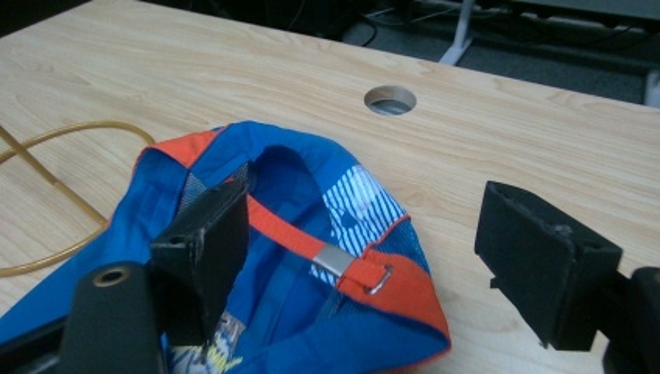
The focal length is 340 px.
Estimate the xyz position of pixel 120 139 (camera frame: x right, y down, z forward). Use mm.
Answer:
(-192, -43, 310)

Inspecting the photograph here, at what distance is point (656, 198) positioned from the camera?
0.232m

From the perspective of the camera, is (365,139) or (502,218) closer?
(502,218)

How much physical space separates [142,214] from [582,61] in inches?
71.63

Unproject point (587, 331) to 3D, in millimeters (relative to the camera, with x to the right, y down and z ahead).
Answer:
(53, 30, 69)

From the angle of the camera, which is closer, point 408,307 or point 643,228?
point 408,307

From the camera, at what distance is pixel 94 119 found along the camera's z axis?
0.334 m

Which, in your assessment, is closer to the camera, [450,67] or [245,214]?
[245,214]

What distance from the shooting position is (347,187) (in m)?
0.207

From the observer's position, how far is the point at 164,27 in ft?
1.545

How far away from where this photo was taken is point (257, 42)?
421 mm

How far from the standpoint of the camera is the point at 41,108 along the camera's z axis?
0.352 m

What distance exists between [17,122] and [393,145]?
37.0 cm

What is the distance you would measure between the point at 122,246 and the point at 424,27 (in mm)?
1876

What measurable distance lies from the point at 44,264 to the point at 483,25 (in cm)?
197.4

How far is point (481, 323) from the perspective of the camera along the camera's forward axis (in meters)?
0.185

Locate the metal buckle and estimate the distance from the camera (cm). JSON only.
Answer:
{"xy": [338, 262], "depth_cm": 18.8}

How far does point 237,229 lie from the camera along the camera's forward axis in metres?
0.087
